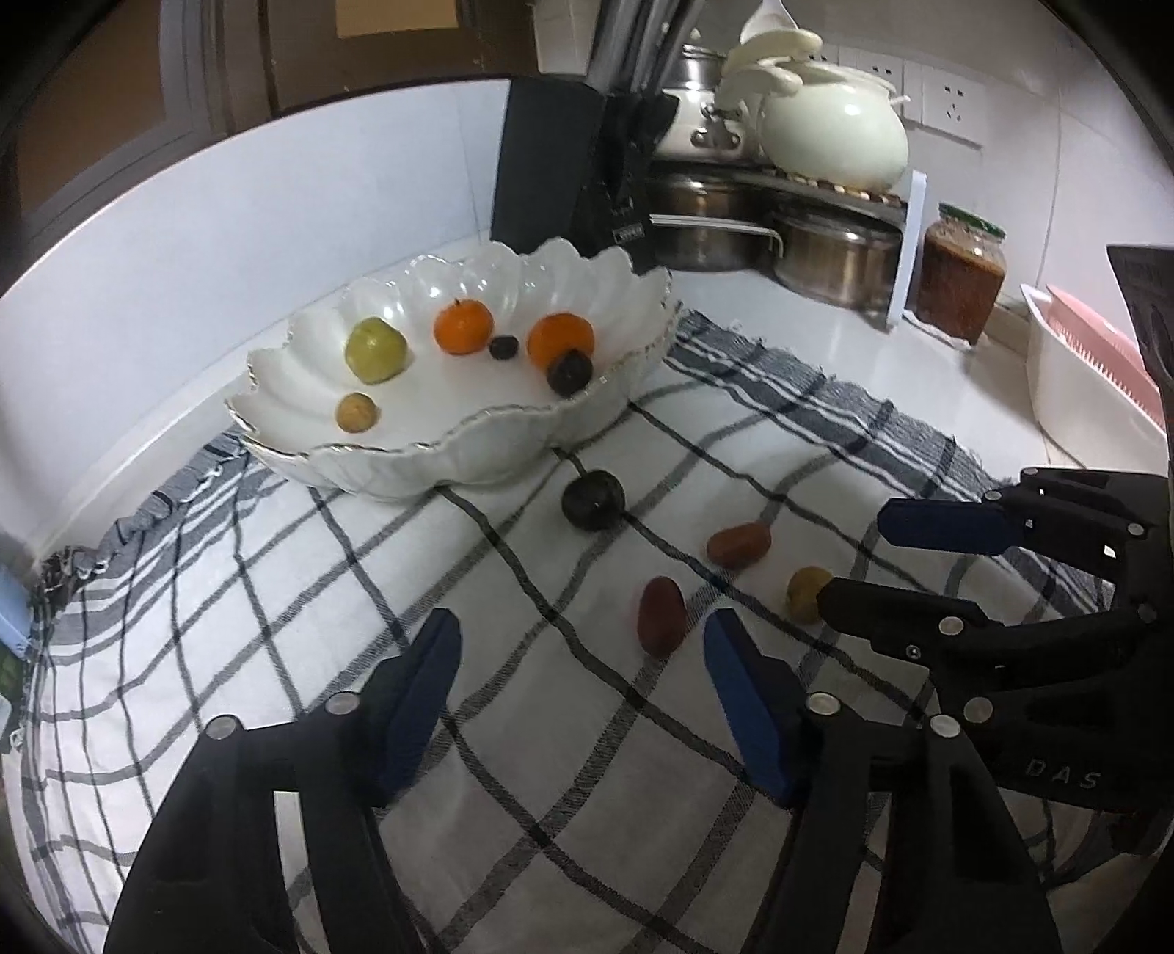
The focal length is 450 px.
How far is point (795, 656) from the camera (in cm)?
15.5
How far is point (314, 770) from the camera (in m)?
0.053
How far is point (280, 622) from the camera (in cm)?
18.0
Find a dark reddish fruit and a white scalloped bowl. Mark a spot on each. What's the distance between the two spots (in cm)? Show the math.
Dark reddish fruit: at (662, 621), depth ≈ 16.1 cm
White scalloped bowl: at (519, 419), depth ≈ 16.4 cm
Gap across the image ≈ 9.1 cm
Depth gap = 16.4 − 16.1 = 0.3 cm
Distance = √(gap across the image² + depth gap²) = √(9.1² + 0.3²) = 9.1 cm
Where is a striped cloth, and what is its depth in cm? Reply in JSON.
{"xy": [585, 806], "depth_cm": 12.5}
